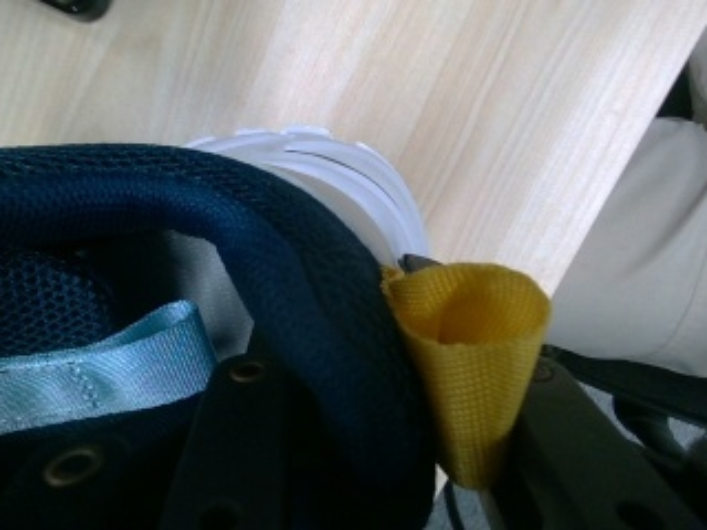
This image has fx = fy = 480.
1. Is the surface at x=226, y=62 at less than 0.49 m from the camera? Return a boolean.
True
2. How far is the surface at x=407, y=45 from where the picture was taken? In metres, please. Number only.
0.236
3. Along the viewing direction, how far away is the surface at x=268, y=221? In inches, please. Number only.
3.1
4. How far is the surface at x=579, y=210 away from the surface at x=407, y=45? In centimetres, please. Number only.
12.4
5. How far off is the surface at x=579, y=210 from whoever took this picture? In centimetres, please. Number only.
26.0
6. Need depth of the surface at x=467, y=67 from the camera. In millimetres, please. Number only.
241
